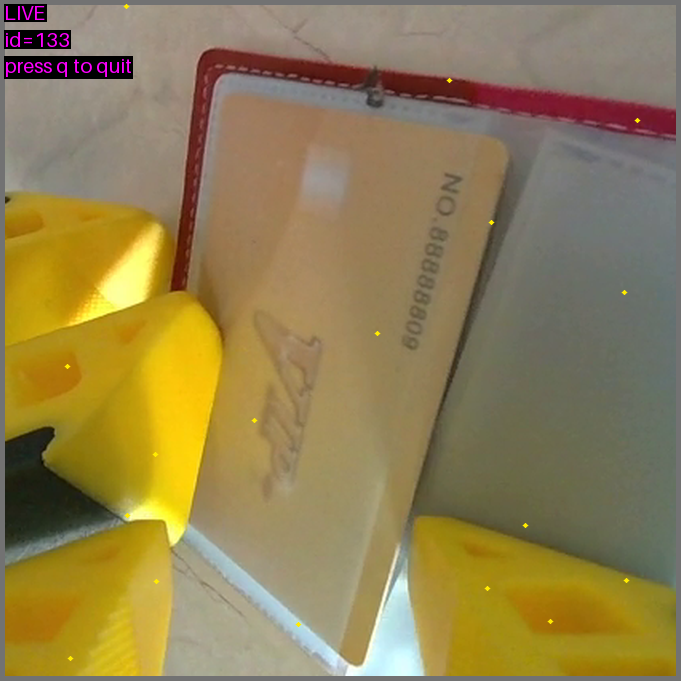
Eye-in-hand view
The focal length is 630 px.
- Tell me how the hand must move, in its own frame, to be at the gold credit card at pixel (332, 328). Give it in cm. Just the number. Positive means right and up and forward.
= 0.7, 2.6, 2.2
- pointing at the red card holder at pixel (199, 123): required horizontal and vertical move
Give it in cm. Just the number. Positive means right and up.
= -1.8, 5.1
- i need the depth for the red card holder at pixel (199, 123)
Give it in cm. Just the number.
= 12.7
